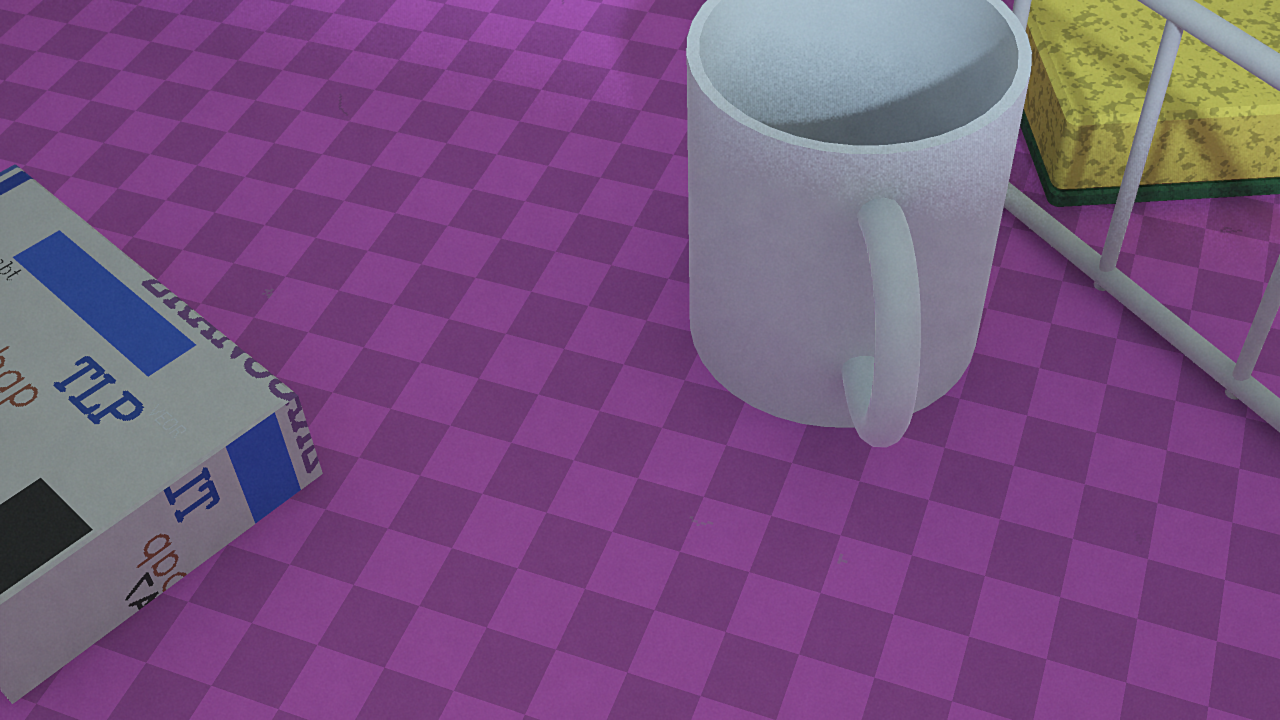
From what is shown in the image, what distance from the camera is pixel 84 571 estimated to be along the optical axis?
327 millimetres

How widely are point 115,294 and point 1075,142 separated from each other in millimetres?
269

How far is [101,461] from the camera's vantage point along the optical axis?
338 mm

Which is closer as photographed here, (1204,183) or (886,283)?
(886,283)

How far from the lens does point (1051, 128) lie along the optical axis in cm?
42.7

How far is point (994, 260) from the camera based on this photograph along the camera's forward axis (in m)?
0.420

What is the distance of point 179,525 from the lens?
0.343m

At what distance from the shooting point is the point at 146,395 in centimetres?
35.2

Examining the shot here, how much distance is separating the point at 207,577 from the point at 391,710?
0.062 metres

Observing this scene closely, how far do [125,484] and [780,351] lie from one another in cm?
16.0

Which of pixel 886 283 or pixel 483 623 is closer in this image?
pixel 886 283

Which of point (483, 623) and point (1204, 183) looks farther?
point (1204, 183)

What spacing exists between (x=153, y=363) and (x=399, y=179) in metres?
0.120

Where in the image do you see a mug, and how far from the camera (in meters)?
[835, 200], 0.323 meters

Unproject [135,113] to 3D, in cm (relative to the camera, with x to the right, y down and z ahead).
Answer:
(-16.8, -8.2, 48.2)

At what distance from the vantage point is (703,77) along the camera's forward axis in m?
0.332

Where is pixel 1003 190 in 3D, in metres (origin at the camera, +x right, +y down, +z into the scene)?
(0.088, -0.041, 0.347)

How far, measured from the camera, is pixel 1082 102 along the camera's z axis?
16.33 inches
